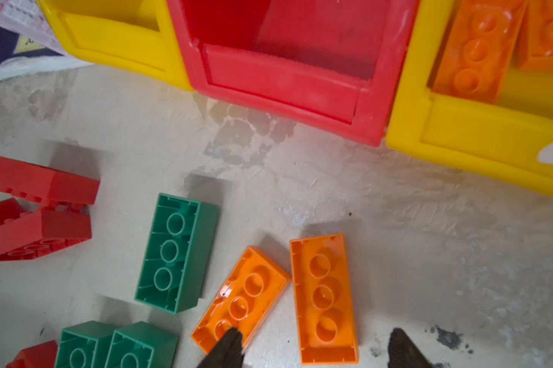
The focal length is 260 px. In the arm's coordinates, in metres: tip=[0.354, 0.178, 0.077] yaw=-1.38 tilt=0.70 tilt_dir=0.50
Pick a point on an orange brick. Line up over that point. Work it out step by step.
Orange brick: pixel (320, 272)
Going straight down, the gripper lands at: (334, 317)
Offset right in the picture ≈ -0.008 m
Offset up in the picture ≈ 0.024 m
Picture right, in the arm's axes = (cos(yaw), sin(yaw)) = (cos(-1.38), sin(-1.38)) = (0.190, -0.982)
Picture up, in the arm's axes = (-sin(yaw), cos(yaw)) = (0.982, 0.190)
Move = offset right · picture right + offset up · picture up = -0.008 · (0.190, -0.982) + 0.024 · (0.982, 0.190) = (0.022, 0.012) m
New position = tip + move = (0.354, 0.178) + (0.022, 0.012) = (0.376, 0.190) m
Distance to move = √(0.022² + 0.012²) = 0.025 m
Lined up to begin with (within 0.02 m)? 0.025 ≥ 0.02, so no
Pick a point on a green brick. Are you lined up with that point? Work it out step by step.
Green brick: pixel (186, 220)
Going straight down, the gripper lands at: (334, 317)
Offset right in the picture ≈ -0.090 m
Offset up in the picture ≈ 0.053 m
Picture right, in the arm's axes = (cos(yaw), sin(yaw)) = (cos(-1.38), sin(-1.38)) = (0.190, -0.982)
Picture up, in the arm's axes = (-sin(yaw), cos(yaw)) = (0.982, 0.190)
Move = offset right · picture right + offset up · picture up = -0.090 · (0.190, -0.982) + 0.053 · (0.982, 0.190) = (0.035, 0.098) m
New position = tip + move = (0.354, 0.178) + (0.035, 0.098) = (0.389, 0.276) m
Distance to move = √(0.035² + 0.098²) = 0.104 m
Lined up (within 0.02 m)? 0.104 ≥ 0.02, so no
